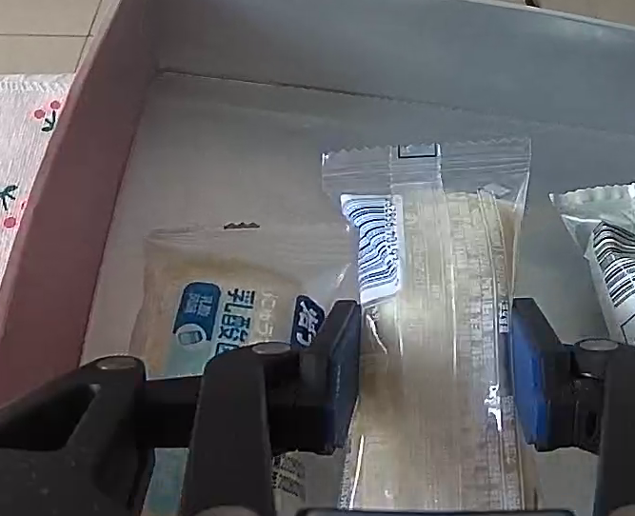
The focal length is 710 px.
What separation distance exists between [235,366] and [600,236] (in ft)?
0.393

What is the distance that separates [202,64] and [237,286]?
8.3 centimetres

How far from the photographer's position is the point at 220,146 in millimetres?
209

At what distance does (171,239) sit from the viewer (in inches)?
7.05

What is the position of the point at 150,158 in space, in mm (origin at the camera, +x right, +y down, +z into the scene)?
(-49, -27, 200)

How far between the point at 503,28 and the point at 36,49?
25.42 inches

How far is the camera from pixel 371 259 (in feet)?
0.515

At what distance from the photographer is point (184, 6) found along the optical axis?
195 mm

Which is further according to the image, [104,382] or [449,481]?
[449,481]

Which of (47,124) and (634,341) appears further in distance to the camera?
(47,124)

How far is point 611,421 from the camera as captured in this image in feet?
0.266

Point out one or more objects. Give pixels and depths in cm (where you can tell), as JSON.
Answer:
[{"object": "open box", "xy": [97, 115], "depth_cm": 16.9}, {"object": "clear-wrapped pastry bar", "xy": [440, 267]}, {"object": "blue-labelled pack", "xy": [221, 306], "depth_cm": 16.1}]

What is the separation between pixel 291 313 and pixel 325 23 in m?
0.090

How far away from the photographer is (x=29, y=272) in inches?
5.40

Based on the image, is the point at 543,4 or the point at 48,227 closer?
the point at 48,227

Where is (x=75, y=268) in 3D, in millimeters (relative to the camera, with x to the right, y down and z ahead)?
(-56, 4, 159)

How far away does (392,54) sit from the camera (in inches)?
8.22

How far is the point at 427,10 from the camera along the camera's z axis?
195 millimetres
